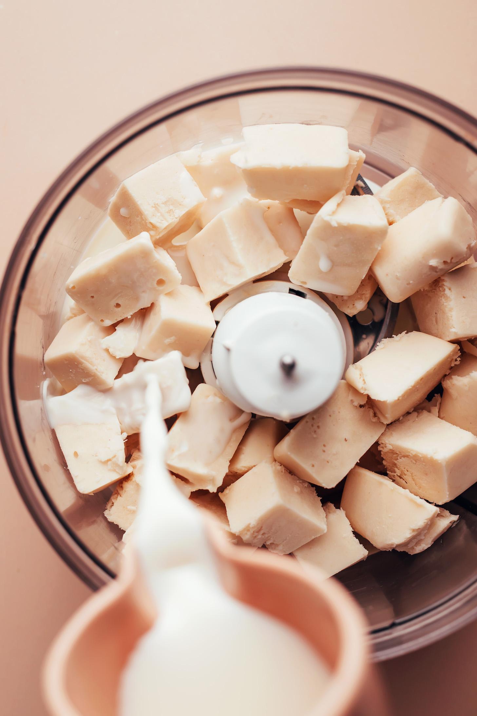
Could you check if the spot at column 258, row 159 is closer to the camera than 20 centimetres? No
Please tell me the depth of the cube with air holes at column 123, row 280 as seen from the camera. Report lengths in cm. 27.6 centimetres
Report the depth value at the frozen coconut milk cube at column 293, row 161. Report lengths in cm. 26.8 centimetres
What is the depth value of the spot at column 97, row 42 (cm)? 32.9 centimetres
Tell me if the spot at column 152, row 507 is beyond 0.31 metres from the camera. No
